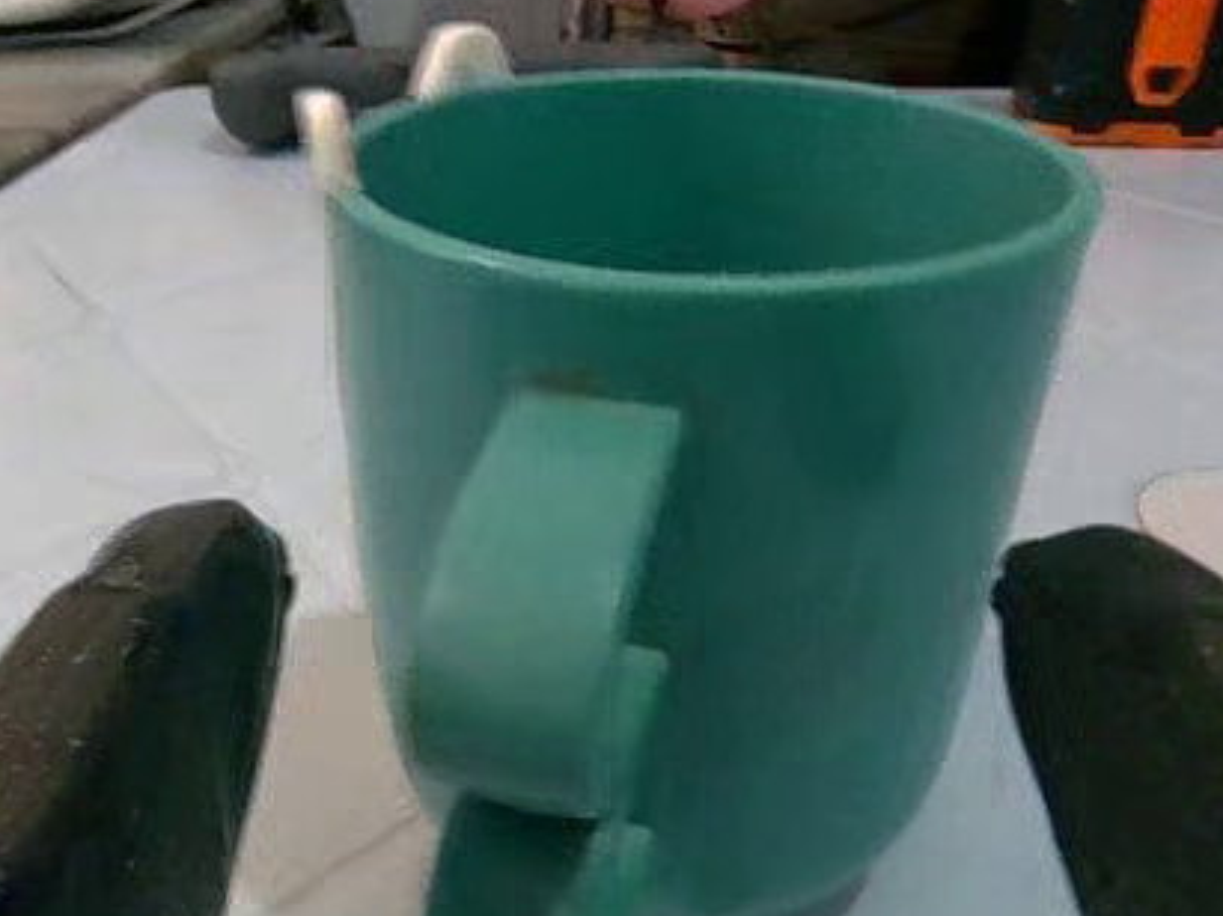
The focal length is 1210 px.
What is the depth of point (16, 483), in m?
0.271
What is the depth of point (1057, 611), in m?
0.091
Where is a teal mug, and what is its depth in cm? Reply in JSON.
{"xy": [697, 343], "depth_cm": 9.7}
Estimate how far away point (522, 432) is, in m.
0.098
